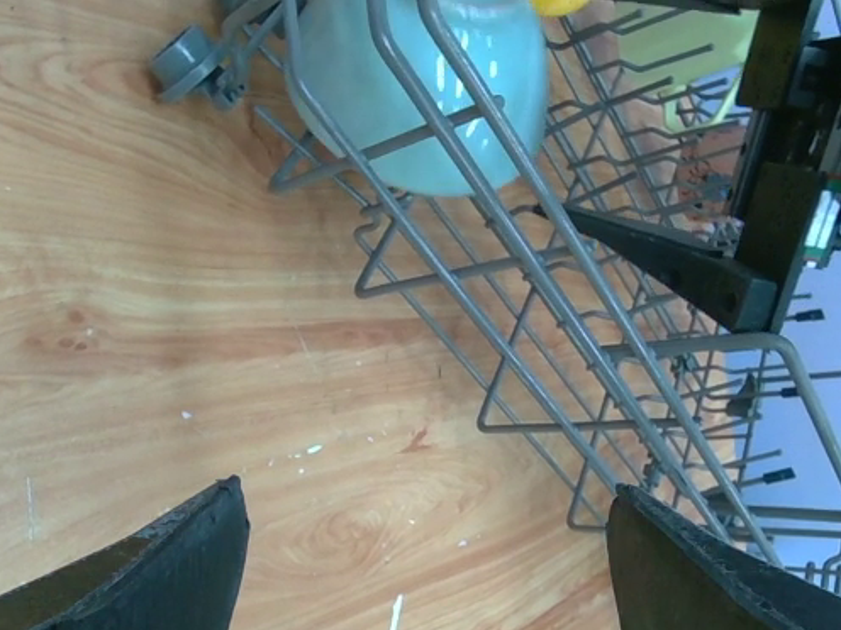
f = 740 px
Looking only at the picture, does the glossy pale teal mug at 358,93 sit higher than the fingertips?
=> yes
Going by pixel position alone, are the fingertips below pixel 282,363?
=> yes
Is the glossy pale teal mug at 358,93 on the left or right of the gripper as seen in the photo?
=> left
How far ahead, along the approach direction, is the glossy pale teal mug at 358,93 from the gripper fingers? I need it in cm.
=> 18.7
